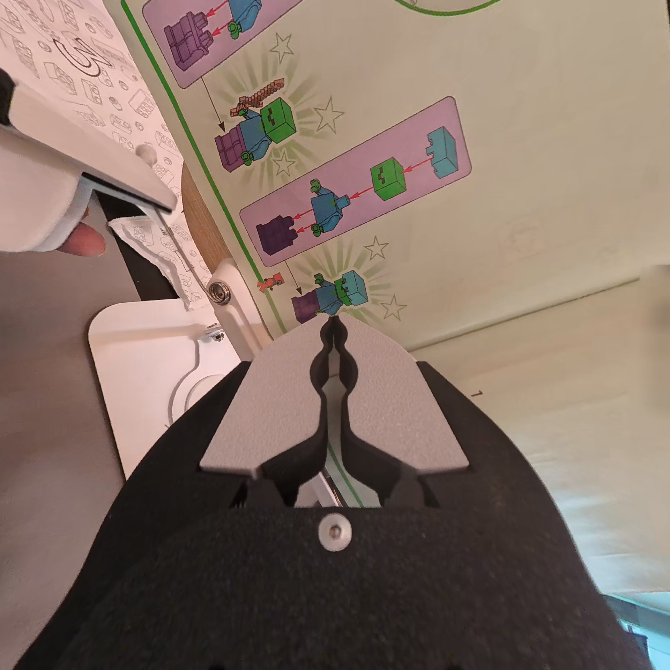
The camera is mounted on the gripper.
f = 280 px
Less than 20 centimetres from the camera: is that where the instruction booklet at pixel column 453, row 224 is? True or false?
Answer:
True.
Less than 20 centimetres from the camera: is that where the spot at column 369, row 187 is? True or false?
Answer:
True.
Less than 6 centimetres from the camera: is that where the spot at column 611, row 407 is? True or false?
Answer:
False.
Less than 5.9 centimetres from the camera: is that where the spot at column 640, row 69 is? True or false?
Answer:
False.
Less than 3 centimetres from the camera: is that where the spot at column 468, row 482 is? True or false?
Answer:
False.
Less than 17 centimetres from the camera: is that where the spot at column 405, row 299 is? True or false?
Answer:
True.
